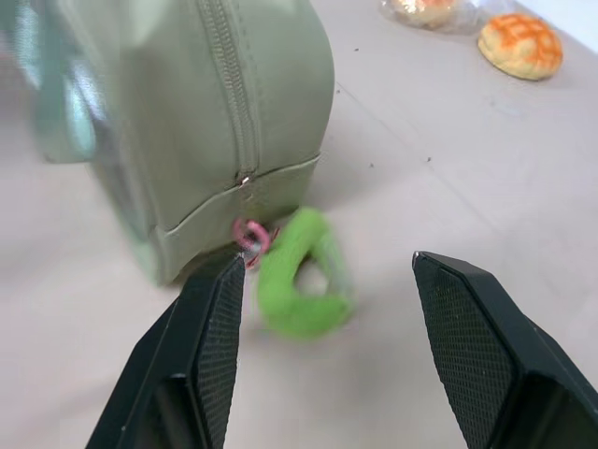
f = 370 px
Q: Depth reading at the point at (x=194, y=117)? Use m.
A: 0.139 m
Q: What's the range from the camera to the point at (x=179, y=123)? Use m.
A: 0.136 m
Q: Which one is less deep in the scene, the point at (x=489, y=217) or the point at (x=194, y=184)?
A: the point at (x=194, y=184)
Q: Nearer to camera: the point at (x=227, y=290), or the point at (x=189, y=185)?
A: the point at (x=227, y=290)
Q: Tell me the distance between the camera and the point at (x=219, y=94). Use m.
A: 0.141 m
